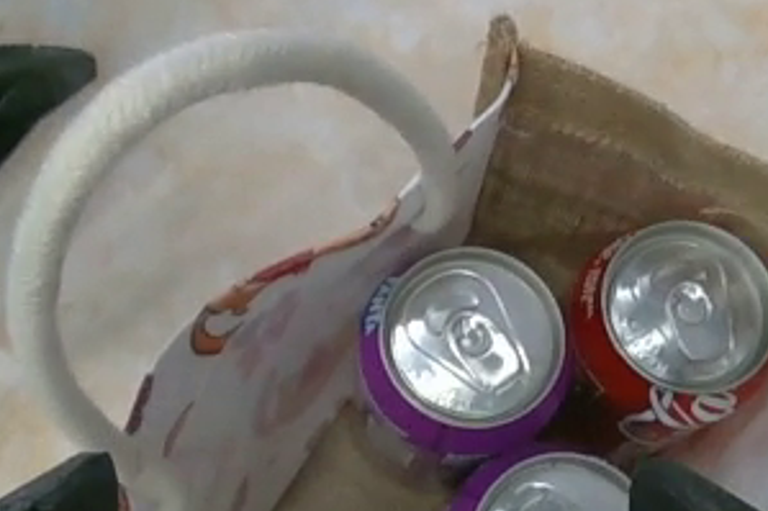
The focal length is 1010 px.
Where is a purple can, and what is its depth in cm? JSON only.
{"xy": [466, 368], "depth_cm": 28.8}
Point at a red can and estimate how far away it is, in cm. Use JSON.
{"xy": [676, 319], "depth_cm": 29.7}
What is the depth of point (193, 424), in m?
0.271
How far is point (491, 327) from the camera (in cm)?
29.1
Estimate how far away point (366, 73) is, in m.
0.194
